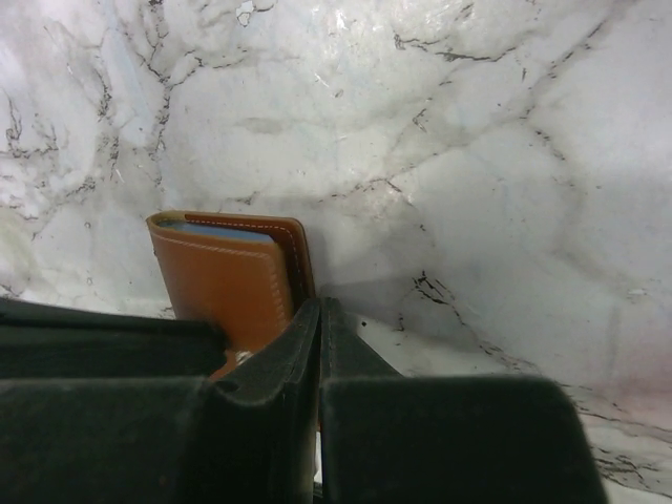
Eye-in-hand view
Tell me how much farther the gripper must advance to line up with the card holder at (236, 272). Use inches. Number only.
0.2

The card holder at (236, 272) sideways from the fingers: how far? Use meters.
0.029 to the left

